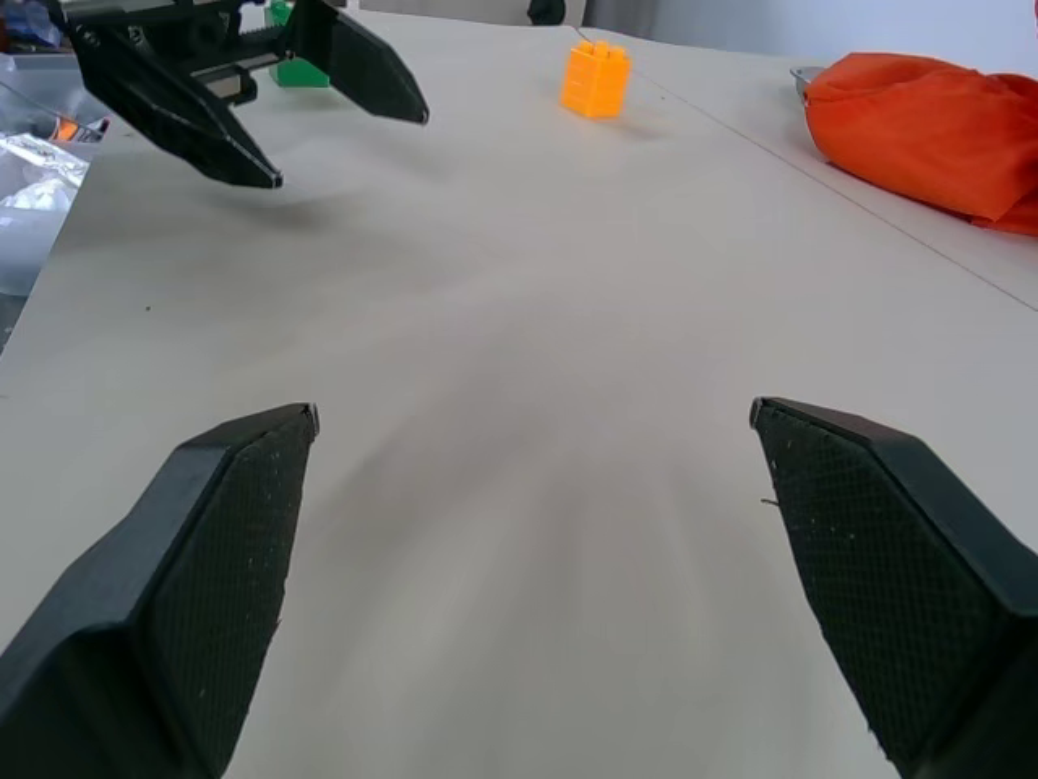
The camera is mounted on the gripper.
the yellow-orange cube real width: 43 millimeters
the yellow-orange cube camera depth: 434 millimeters
